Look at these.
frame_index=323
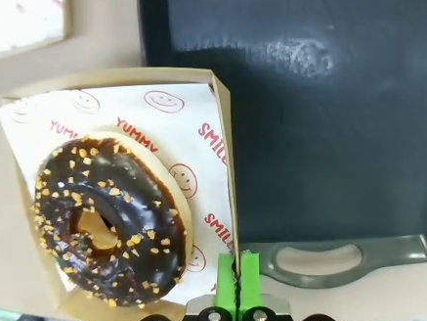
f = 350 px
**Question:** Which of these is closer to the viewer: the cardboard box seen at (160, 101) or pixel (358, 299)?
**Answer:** Looks like the cardboard box seen at (160, 101).

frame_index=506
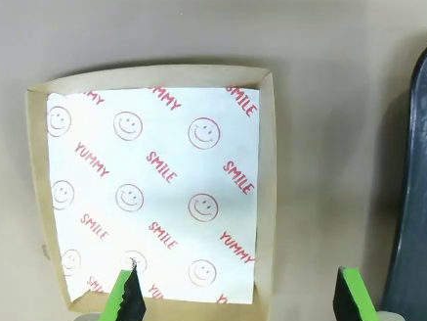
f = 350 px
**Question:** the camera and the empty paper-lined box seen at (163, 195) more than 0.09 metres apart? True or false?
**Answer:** True

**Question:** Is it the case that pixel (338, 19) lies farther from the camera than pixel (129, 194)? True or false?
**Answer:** False

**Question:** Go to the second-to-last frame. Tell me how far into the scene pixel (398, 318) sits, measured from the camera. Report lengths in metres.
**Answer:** Close to 0.358 metres.

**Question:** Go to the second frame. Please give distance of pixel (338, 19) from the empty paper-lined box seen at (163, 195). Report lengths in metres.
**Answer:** Best guess: 0.139 metres.

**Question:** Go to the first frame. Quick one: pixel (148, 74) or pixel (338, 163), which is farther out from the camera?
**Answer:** I think pixel (338, 163).

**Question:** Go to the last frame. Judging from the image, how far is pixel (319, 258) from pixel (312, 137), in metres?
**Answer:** Roughly 0.074 metres in a straight line.

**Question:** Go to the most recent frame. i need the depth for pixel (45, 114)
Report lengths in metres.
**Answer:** The camera is 0.196 metres from pixel (45, 114).

